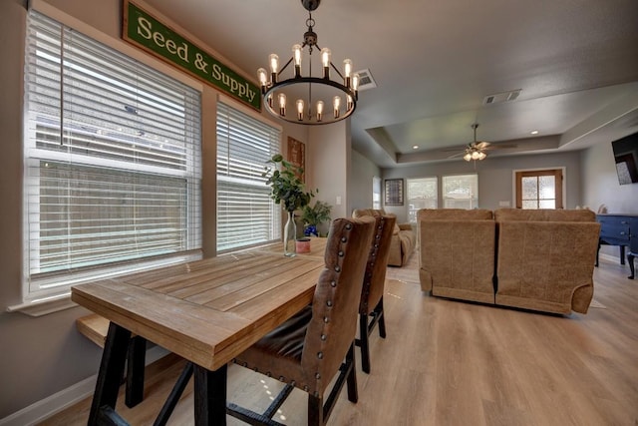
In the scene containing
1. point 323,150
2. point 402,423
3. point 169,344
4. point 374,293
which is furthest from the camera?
point 323,150

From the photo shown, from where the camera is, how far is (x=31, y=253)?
121 centimetres

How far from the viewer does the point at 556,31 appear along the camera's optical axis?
191 centimetres

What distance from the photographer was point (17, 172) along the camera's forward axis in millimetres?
1151

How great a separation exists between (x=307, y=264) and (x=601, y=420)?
5.45 ft

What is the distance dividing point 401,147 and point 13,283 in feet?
22.0

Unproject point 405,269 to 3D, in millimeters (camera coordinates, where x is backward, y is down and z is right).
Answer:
(-3910, 947, 1437)

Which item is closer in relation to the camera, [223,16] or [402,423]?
[402,423]

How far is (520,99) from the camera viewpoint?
3156 mm

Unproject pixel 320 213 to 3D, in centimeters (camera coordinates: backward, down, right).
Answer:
(-347, 1, 2)

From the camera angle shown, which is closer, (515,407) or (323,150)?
(515,407)

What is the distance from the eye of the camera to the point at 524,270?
231 cm

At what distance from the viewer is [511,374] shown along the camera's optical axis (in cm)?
150

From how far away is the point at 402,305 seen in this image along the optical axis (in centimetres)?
256

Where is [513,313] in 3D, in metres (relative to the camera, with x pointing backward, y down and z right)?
(-2.34, 1.00, 1.94)

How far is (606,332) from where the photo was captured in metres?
1.96

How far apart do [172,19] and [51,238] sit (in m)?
1.78

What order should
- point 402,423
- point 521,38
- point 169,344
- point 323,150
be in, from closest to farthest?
point 169,344 < point 402,423 < point 521,38 < point 323,150

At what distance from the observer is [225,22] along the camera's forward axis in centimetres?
188

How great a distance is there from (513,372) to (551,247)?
1322 millimetres

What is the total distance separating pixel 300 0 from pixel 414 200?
22.2 feet

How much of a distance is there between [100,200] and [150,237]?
0.39 m
